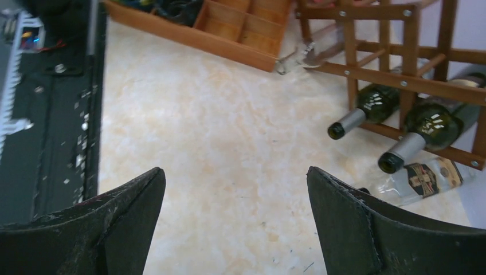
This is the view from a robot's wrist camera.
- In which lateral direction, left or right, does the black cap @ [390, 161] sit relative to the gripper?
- right
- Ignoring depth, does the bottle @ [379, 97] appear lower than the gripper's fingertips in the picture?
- no
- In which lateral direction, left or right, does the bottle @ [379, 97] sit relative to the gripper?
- right
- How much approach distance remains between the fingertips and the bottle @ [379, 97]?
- approx. 25.9cm
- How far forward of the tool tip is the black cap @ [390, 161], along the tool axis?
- approx. 10.6cm
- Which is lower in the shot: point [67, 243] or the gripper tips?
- point [67, 243]
